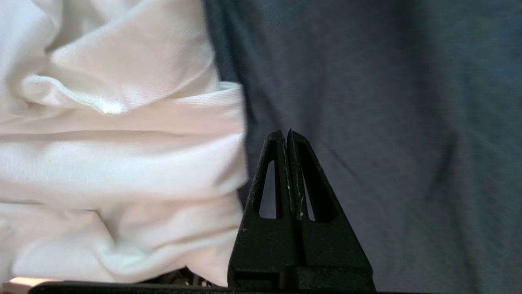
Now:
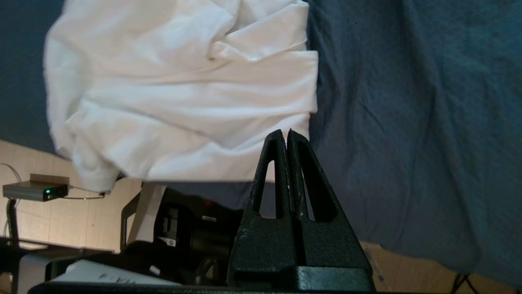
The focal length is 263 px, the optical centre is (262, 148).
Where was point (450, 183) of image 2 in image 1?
[457, 250]
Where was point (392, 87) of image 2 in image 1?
[378, 121]
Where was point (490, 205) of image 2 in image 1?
[509, 272]
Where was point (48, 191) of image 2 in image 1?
out of view
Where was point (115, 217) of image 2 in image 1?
hidden
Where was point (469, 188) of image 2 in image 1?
[483, 254]
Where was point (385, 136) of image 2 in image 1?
[367, 196]
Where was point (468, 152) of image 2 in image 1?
[490, 213]
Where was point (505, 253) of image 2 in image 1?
out of view
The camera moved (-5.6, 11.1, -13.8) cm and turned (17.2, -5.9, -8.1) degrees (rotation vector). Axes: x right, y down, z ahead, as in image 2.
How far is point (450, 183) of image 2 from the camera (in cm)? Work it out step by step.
Same point in image 1: (457, 250)
Lens distortion: small
Without the rotation = (457, 250) rotated by (-17.2, 5.9, 8.1) degrees = (526, 415)
Shift in y = 415 − 183 = 232 px
Pixels from centre = 415 − 148 = 267 px
Depth = (focal length × move down − pixels from centre × move ahead) ÷ shift = (263 × 11.1 − 267 × (-13.8)) ÷ 232 = (2919.3 − (-3684.6)) ÷ 232 = 6603.9 ÷ 232 = 28.5 cm
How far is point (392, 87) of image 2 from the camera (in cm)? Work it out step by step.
Same point in image 1: (378, 121)
Lens distortion: small
Without the rotation = (378, 121) rotated by (-17.2, 5.9, 8.1) degrees = (413, 221)
Shift in y = 221 − 87 = 134 px
Pixels from centre = 221 − 148 = 73 px
Depth = (focal length × move down − pixels from centre × move ahead) ÷ shift = (263 × 11.1 − 73 × (-13.8)) ÷ 134 = (2919.3 − (-1007.4)) ÷ 134 = 3926.7 ÷ 134 = 29.3 cm
